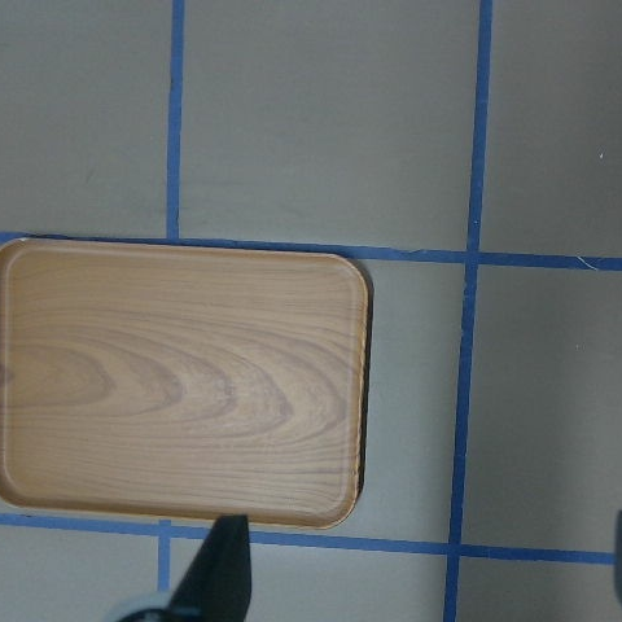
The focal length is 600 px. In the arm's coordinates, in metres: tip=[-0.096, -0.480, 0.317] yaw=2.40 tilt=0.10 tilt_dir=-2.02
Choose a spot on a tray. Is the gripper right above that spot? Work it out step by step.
Tray: at (169, 381)
Going straight down, the gripper lands at: (413, 376)
Offset right in the image ≈ -0.202 m
Offset up in the image ≈ -0.001 m
Image right, in the arm's axes = (cos(yaw), sin(yaw)) = (cos(2.40), sin(2.40)) = (-0.737, 0.675)
Image up, in the arm's axes = (-sin(yaw), cos(yaw)) = (-0.675, -0.737)
Move = offset right × image right + offset up × image up = -0.202 × (-0.737, 0.675) + (-0.001) × (-0.675, -0.737) = (0.150, -0.136) m
New position = tip + move = (-0.096, -0.480) + (0.150, -0.136) = (0.054, -0.616) m
Length of the move = √(0.150² + (-0.136)²) = 0.202 m
Lined up (within 0.02 m)? 0.202 ≥ 0.02, so no
